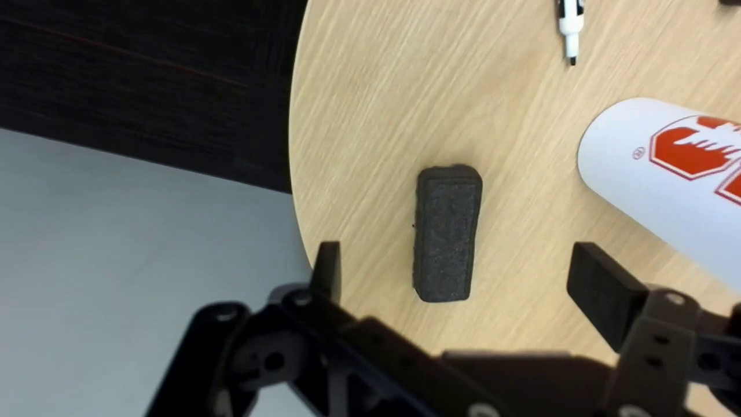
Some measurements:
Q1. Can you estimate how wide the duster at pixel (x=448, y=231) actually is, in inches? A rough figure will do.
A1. 2 inches.

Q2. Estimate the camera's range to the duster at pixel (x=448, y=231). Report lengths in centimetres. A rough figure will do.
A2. 35 centimetres.

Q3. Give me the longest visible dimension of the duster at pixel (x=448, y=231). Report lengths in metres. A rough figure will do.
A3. 0.12 metres.

